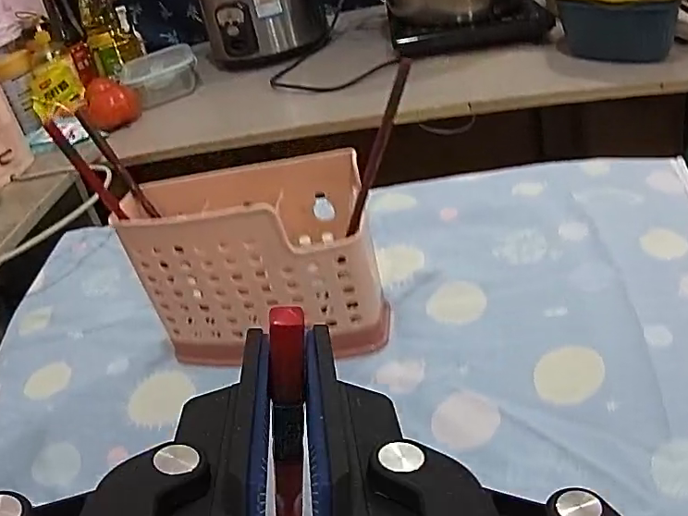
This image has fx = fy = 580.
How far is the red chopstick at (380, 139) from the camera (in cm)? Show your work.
Physical size ≈ 13.1 cm
Endpoints: (350, 236), (406, 59)
Size in the image = √((406 - 350)² + (236 - 59)²) = 186 px
Distance = focal length × physical size / size in the image = 580 × 13.1 / 186 = 40.8 cm
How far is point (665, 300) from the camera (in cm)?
37.9
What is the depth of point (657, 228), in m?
0.453
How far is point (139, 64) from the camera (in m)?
1.110
